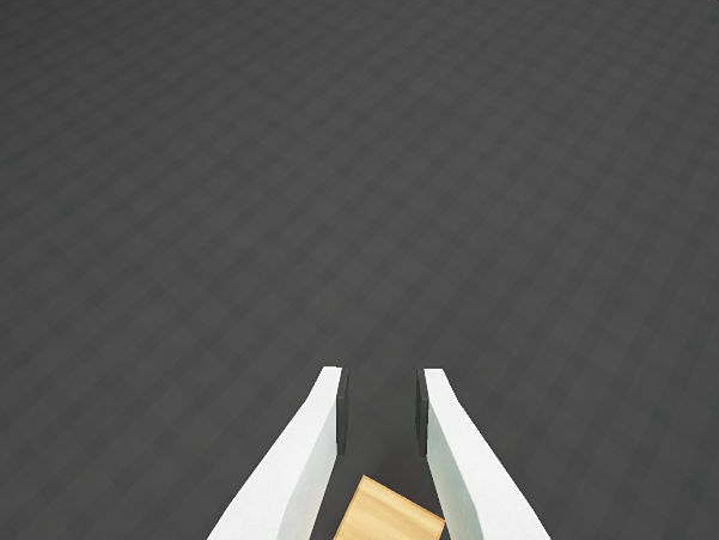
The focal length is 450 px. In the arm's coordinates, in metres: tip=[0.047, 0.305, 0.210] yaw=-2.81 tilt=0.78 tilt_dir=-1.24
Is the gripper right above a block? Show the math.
Block: at (387, 516)
Spot straight below the gripper: (379, 464)
Gap right in the picture ≈ 0.004 m
Gap up in the picture ≈ -0.030 m
Picture right, in the arm's axes = (cos(yaw), sin(yaw)) = (cos(-2.81), sin(-2.81)) = (-0.946, -0.326)
Picture up, in the arm's axes = (-sin(yaw), cos(yaw)) = (0.326, -0.946)
Move = gap right × picture right + gap up × picture up = 0.004 × (-0.946, -0.326) + (-0.030) × (0.326, -0.946) = (-0.014, 0.027) m
Goal = tip + move = (0.047, 0.305) + (-0.014, 0.027) = (0.033, 0.332) m
Length of the move = √((-0.014)² + 0.027²) = 0.030 m
Lined up (within 0.02 m)? 0.030 ≥ 0.02, so no
